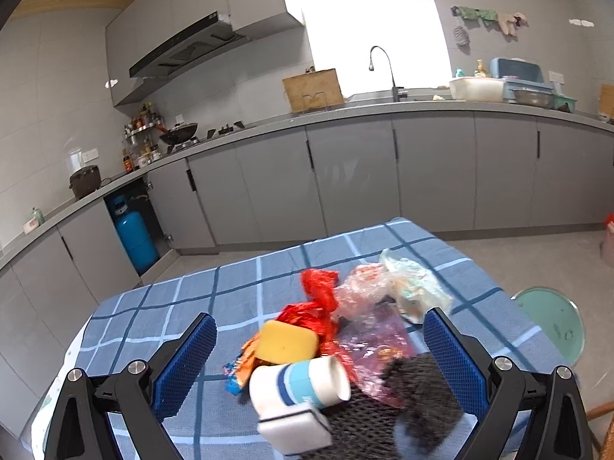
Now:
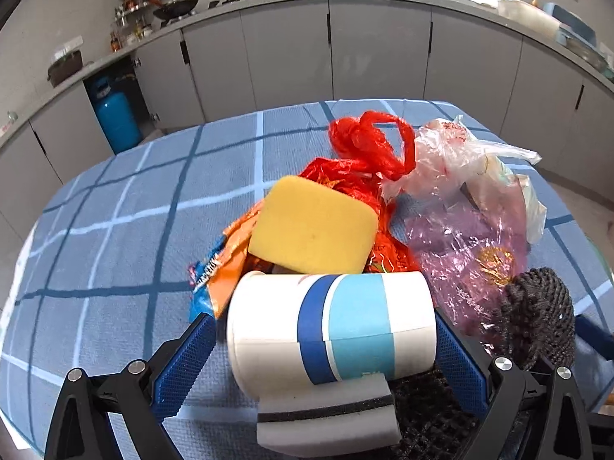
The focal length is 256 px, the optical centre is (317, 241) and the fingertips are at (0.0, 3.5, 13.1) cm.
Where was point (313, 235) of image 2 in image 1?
[283, 347]
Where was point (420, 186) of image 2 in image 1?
[347, 311]
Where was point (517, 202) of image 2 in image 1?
[419, 304]
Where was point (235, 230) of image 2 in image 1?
[248, 346]
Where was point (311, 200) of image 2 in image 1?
[281, 331]
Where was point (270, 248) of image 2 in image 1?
[264, 355]
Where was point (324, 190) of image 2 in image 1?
[288, 326]
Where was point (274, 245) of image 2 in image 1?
[266, 353]
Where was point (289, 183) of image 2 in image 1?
[271, 324]
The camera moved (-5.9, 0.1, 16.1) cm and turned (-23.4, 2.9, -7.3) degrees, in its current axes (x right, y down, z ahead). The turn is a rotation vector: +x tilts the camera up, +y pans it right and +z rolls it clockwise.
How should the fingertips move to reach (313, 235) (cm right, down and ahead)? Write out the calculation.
Match in image 1: (283, 347)
Lens distortion: too large to triangulate
Depth by eye ≈ 14.3 cm
Right of the camera = (x − centre x) × depth / focal length = (313 − 317) × 14.3 / 256 = -0.2 cm
Down from the camera = (y − centre y) × depth / focal length = (235 − 241) × 14.3 / 256 = -0.3 cm
Offset = (right, down, depth) − fingertips = (-0.2, -0.3, 14.3) − (0.0, 3.5, 13.1) = (-0.2, -3.8, 1.2) cm
If I closed now, would that point be between the fingertips? no
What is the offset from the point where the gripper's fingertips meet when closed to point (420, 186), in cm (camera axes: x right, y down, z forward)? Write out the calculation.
Match in image 1: (347, 311)
Lens distortion: too large to triangulate
Depth by eye ≈ 18.0 cm
Right of the camera ≈ 7.9 cm
Down from the camera ≈ -4.2 cm
Offset = (right, down, depth) − fingertips = (7.9, -4.2, 18.0) − (0.0, 3.5, 13.1) = (7.9, -7.7, 4.9) cm
If I closed now, would that point be between the fingertips? no
